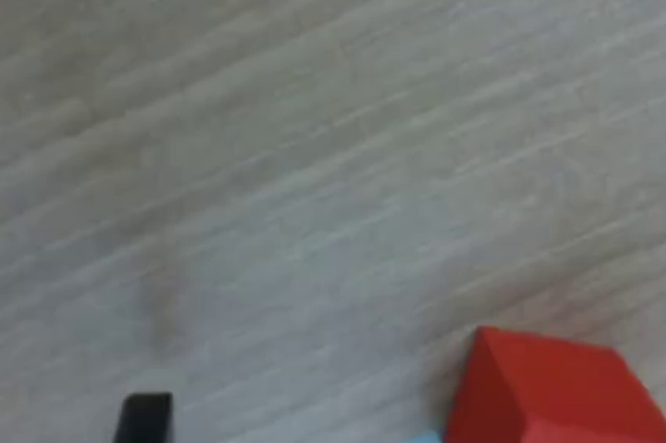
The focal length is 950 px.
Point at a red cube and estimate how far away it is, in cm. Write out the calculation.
Position in the image: (559, 401)
Edges: (455, 394), (648, 394)
Apparent span = 648 − 455 = 193 px
Real span ≈ 3.1 cm
Depth = focal length × real span ÷ apparent span = 950 × 3.1 ÷ 193 = 15.3 cm
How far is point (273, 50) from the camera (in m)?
0.15
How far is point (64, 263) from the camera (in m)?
0.16
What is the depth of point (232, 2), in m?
0.14
